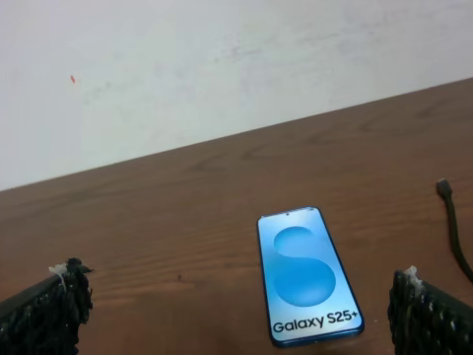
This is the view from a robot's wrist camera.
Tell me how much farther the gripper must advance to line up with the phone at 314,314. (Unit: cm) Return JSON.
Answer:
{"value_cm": 11}
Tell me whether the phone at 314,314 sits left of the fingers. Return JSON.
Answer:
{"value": false}
